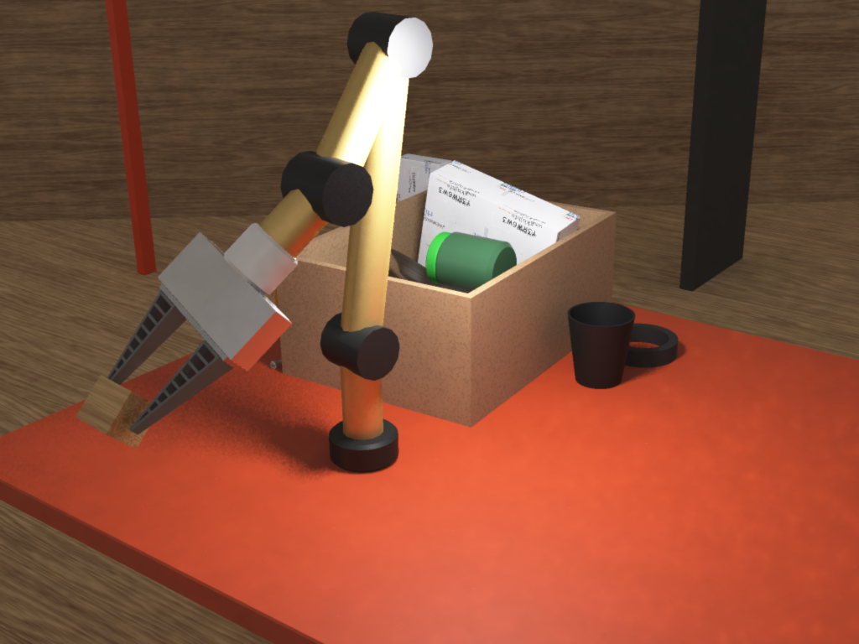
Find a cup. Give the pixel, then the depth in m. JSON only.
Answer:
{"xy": [600, 343], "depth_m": 1.455}

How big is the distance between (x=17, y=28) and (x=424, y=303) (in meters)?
3.31

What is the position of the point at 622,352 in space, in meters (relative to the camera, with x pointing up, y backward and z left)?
(-0.040, -1.472, -0.248)

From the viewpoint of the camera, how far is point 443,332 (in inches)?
53.97

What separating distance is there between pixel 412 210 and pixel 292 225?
2.177 feet

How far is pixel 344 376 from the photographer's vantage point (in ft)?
4.18

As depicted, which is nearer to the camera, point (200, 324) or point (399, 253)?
point (200, 324)

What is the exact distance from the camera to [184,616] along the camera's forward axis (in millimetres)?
2100

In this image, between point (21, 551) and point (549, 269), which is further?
point (21, 551)

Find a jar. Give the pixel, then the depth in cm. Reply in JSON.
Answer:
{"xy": [467, 260], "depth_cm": 144.7}

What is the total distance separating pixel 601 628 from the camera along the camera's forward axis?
3.385 ft

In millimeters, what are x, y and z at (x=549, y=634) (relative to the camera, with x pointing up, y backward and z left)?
(-281, -1025, -108)

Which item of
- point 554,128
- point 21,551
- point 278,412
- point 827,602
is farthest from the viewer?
point 554,128

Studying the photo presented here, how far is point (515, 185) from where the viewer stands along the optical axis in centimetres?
442.6

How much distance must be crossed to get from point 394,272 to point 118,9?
7.182 feet

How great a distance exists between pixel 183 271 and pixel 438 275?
44.6 cm

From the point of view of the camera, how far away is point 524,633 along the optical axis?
3.368ft

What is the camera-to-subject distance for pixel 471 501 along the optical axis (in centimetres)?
123.8

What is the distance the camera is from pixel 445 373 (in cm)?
139.0
